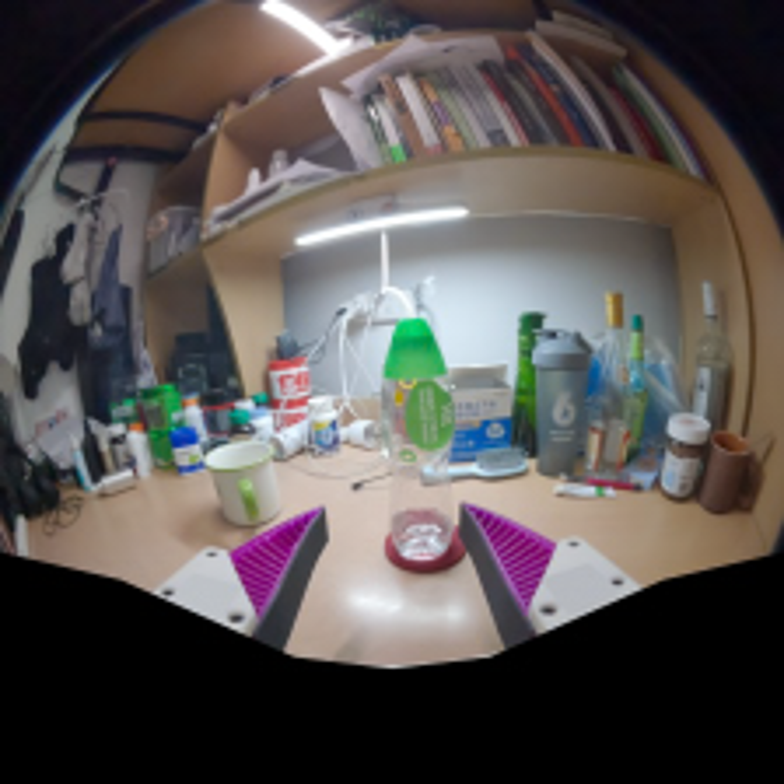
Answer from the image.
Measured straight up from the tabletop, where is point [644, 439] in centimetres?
4.4 cm

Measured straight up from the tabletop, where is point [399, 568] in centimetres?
0.0 cm

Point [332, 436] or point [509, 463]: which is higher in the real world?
point [332, 436]

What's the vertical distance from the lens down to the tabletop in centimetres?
22.7 cm

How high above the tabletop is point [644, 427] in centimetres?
6.6 cm

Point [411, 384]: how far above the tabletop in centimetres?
18.5 cm

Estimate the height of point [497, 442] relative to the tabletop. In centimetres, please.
3.4 cm

